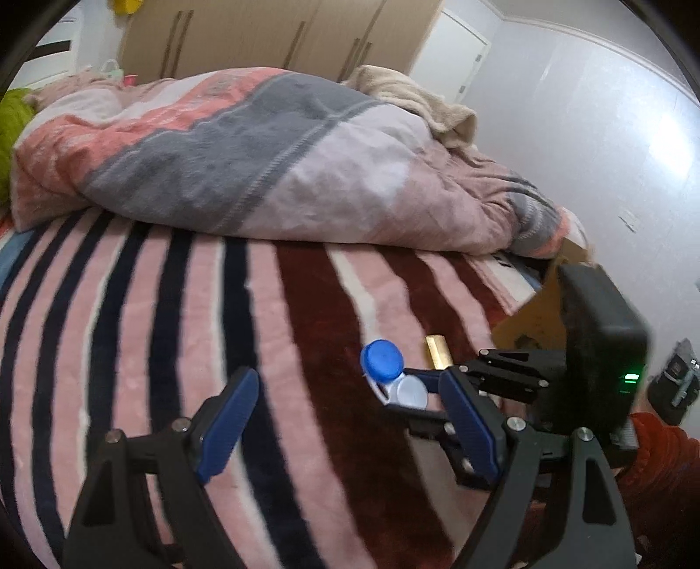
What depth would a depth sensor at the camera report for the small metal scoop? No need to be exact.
I don't see the small metal scoop anywhere in the frame.

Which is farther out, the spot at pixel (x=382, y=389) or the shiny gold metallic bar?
The shiny gold metallic bar

